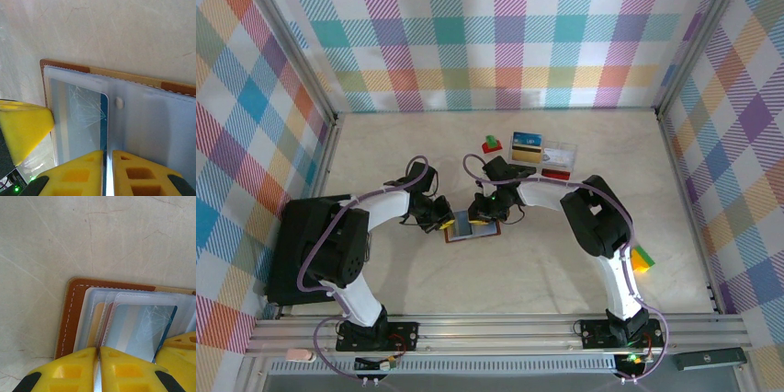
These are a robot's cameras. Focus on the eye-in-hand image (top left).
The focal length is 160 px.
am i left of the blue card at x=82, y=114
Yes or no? no
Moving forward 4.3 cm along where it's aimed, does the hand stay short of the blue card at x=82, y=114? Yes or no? no
